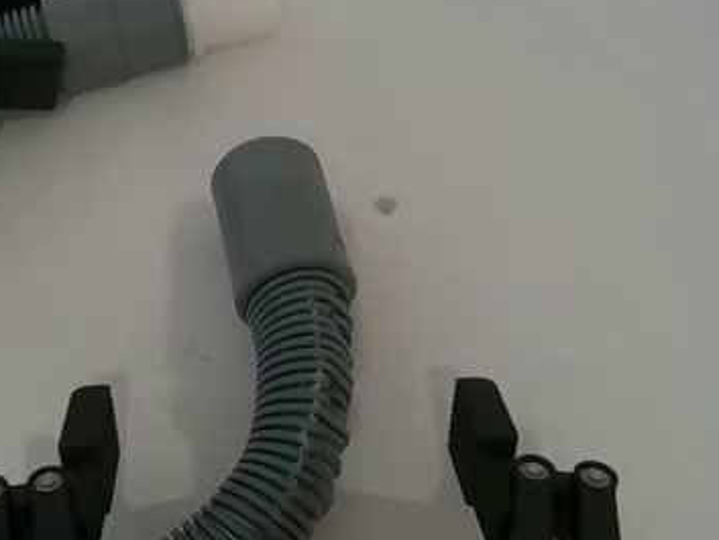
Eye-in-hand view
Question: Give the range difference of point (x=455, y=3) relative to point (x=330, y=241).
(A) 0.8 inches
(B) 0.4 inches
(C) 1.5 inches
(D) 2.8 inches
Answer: D

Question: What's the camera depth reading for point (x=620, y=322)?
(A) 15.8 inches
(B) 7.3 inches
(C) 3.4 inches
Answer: B

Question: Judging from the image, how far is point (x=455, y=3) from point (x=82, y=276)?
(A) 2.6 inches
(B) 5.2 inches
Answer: B

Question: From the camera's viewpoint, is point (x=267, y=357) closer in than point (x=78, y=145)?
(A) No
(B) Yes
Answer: B

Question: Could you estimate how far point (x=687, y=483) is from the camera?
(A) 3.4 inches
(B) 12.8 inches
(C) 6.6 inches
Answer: C

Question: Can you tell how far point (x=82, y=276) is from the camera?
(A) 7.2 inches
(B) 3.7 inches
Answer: A

